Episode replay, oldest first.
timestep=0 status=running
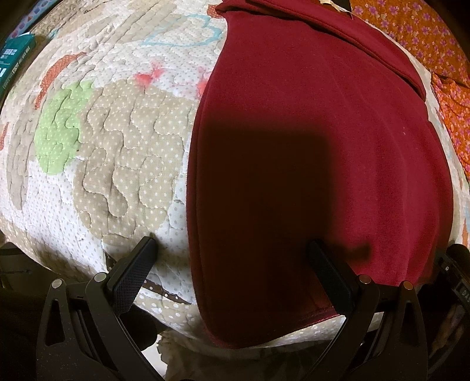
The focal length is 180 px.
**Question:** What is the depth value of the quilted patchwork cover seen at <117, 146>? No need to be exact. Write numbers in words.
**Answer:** twelve centimetres

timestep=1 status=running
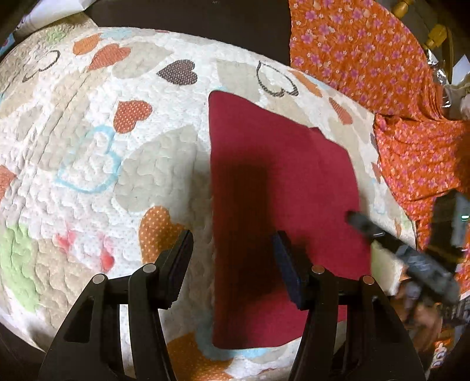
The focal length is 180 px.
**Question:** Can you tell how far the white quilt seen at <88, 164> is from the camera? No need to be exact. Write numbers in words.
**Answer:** sixteen centimetres

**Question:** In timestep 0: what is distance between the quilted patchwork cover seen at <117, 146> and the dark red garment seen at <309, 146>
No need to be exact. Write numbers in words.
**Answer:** fifteen centimetres

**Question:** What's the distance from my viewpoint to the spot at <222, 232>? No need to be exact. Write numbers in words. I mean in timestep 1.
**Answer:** thirteen centimetres

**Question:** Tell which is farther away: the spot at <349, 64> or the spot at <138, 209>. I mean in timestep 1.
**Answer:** the spot at <349, 64>

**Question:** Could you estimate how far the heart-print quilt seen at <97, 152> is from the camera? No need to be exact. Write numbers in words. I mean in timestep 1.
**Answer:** seventeen centimetres

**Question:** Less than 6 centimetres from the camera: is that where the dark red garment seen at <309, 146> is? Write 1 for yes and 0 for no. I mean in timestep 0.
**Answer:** 0

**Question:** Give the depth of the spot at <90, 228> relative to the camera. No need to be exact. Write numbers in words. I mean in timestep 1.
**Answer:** fourteen centimetres

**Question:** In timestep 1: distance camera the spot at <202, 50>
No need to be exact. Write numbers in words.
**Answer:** twenty-eight centimetres

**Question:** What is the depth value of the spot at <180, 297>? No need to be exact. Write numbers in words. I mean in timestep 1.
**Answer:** fifteen centimetres

